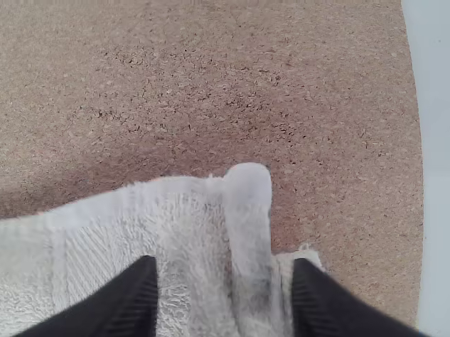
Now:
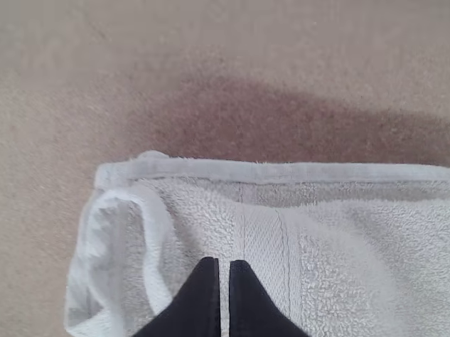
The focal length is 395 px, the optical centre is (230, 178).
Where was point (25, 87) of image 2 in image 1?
out of view
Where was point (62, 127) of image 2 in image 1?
out of view
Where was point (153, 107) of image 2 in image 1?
out of view
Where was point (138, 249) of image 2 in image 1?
out of view
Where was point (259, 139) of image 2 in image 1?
out of view
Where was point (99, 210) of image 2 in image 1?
out of view
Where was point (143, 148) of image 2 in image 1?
out of view
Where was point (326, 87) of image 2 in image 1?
out of view
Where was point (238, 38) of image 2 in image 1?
out of view
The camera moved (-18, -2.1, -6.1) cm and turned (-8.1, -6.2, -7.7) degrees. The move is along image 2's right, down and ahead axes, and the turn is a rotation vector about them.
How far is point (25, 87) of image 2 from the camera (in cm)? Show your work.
In image 1: out of view, so can't triangulate
Depth by eye ~ 23.3 cm
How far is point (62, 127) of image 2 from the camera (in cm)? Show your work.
In image 1: out of view, so can't triangulate
Depth by eye ~ 22.9 cm
